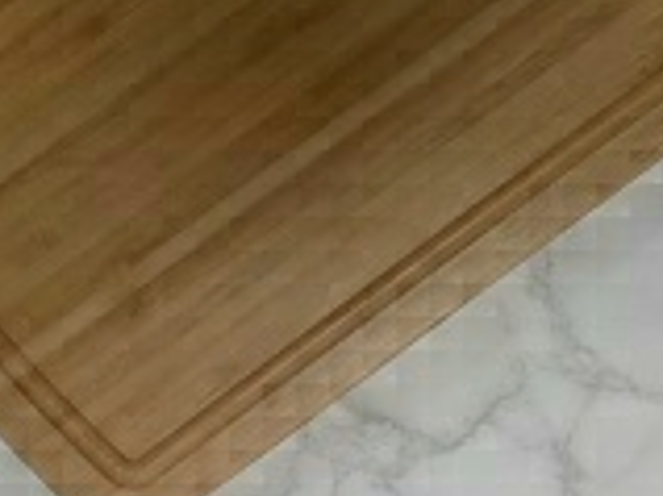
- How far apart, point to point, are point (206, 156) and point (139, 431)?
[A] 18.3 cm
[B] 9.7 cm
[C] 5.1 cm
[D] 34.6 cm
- [B] 9.7 cm
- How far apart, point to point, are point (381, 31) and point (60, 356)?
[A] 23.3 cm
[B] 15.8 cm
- [B] 15.8 cm
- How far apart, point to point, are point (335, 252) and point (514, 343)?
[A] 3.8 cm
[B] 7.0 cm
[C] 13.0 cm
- [B] 7.0 cm
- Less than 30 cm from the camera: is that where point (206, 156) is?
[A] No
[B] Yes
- [A] No
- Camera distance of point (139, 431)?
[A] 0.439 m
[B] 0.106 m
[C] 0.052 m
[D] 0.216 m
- [A] 0.439 m
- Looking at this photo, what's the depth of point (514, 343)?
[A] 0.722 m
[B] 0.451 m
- [B] 0.451 m
